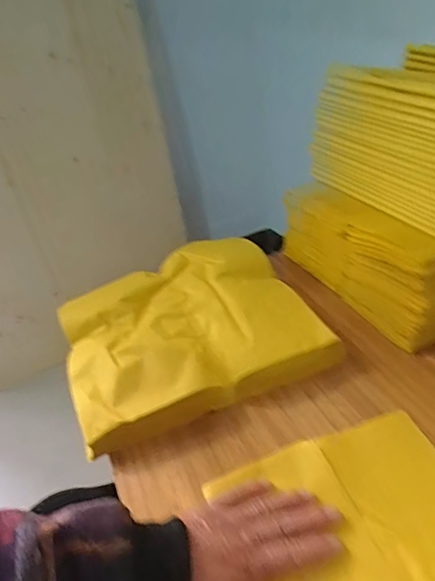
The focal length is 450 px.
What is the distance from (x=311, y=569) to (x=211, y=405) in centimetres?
18.3

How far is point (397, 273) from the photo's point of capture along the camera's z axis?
488mm

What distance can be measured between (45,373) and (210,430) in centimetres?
80.6

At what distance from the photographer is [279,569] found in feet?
1.112

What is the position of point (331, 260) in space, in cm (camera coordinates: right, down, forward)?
(14.8, -3.9, 58.6)

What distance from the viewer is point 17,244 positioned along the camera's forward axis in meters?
1.030

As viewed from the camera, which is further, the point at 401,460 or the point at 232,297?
the point at 232,297

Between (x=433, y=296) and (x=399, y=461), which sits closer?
(x=399, y=461)

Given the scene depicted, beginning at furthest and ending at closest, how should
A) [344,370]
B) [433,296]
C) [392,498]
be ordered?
1. [344,370]
2. [433,296]
3. [392,498]

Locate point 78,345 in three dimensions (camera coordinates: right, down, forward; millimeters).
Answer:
(-166, 65, 540)

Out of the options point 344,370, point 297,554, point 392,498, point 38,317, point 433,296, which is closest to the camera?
point 297,554

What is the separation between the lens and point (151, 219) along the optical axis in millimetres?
1069

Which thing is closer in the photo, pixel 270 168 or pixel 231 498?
pixel 231 498

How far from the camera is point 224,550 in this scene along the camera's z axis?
0.336m

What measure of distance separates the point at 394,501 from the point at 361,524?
0.116 ft

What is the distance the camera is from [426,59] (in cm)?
59.2

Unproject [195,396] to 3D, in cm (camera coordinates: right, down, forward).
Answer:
(-2.3, 11.0, 47.3)

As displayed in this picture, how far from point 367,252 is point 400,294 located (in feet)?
0.200

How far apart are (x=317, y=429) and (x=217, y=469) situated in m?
0.111

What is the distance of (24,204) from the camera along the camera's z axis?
87.1cm

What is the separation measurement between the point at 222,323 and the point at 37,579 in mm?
311

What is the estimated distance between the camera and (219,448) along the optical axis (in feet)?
1.480

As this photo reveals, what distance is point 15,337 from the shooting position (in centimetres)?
110.0
